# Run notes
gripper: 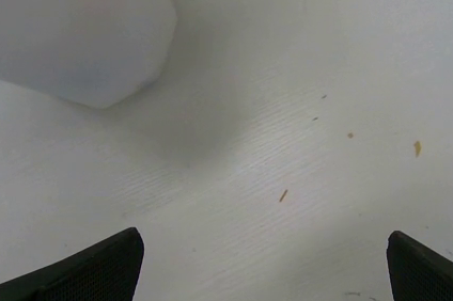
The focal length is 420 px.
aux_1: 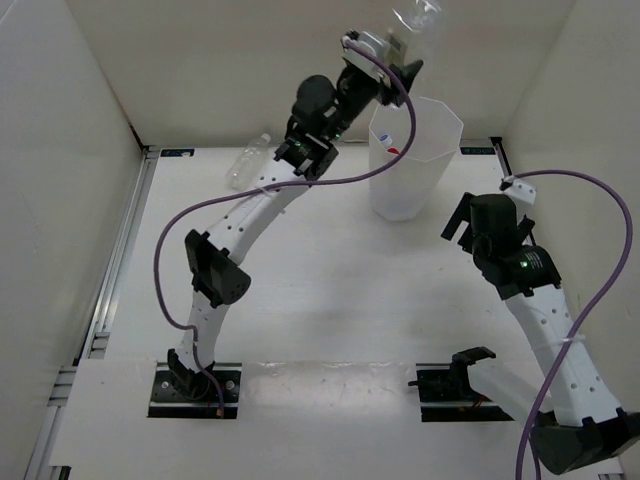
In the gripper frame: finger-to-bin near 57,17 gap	205 mm.
